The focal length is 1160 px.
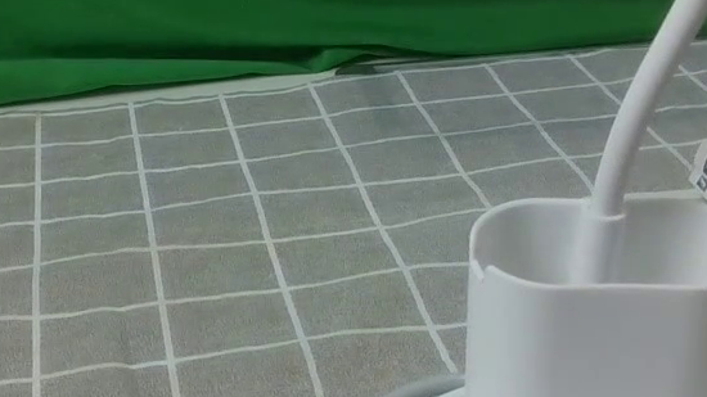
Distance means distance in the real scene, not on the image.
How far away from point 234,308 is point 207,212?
80 millimetres

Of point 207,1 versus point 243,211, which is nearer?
point 243,211

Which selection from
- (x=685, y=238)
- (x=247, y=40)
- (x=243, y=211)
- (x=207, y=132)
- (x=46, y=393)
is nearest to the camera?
(x=685, y=238)

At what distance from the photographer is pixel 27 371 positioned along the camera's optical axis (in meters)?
0.405

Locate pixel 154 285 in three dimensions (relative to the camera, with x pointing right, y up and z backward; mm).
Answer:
(-79, -35, -456)

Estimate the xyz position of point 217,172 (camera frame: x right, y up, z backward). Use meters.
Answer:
(-0.063, 0.012, -0.542)

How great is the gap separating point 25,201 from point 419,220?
0.586 feet

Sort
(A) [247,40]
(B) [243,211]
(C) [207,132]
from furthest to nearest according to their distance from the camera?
1. (A) [247,40]
2. (C) [207,132]
3. (B) [243,211]

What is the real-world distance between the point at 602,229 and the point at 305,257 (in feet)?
0.591

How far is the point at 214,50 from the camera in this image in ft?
2.143

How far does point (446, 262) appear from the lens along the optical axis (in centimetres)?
46.5

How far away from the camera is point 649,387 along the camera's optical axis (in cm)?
30.4

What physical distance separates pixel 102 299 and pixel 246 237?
7.1 cm

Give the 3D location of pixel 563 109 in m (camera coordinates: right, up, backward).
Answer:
(0.104, 0.043, -0.592)

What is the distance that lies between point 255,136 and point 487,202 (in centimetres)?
12.9

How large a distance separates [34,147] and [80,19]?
3.97 inches

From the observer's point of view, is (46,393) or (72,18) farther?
(72,18)

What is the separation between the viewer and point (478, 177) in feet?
1.739

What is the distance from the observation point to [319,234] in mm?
489

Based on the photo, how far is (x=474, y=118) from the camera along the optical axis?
586 millimetres

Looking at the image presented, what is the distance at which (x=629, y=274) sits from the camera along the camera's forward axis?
0.321m

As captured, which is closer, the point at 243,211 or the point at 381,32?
the point at 243,211

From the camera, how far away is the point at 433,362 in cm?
40.7
